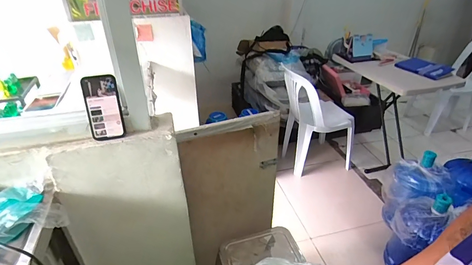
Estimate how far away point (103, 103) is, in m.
0.677
